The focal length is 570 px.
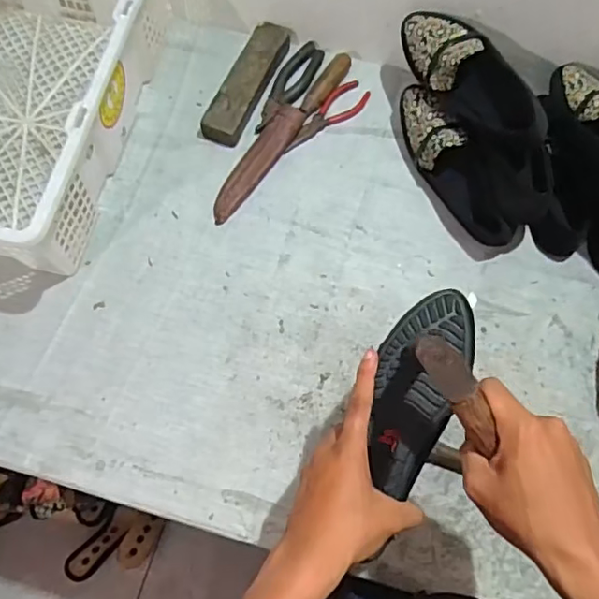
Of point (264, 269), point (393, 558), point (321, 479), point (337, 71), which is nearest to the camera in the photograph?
point (321, 479)

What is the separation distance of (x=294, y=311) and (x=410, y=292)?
0.15 metres

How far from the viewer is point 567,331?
0.72 m

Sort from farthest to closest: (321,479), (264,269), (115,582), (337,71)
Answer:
(115,582), (337,71), (264,269), (321,479)

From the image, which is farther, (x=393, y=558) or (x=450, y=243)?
(x=450, y=243)

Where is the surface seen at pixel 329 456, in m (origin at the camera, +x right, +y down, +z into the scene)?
(0.025, 0.129, 0.471)

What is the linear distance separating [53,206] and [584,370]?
2.105 feet

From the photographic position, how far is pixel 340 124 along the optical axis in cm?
83.2

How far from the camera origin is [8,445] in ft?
2.15

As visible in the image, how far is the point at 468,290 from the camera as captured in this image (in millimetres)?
730

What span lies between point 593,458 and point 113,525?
1.04 metres

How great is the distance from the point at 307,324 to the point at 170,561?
0.89 m

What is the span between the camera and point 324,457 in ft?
1.56

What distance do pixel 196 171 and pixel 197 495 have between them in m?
0.44

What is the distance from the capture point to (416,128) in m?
0.77

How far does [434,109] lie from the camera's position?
75.3cm

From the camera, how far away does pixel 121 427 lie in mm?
663

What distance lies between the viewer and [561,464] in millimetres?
384

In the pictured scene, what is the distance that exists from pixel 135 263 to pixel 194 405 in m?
0.21

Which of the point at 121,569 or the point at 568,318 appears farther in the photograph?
the point at 121,569

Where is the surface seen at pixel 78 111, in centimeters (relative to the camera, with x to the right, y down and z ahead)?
(-24.5, -20.8, 63.4)

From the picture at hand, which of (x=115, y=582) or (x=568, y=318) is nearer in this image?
(x=568, y=318)

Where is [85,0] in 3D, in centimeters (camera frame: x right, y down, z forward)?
(-33.1, -46.3, 88.5)
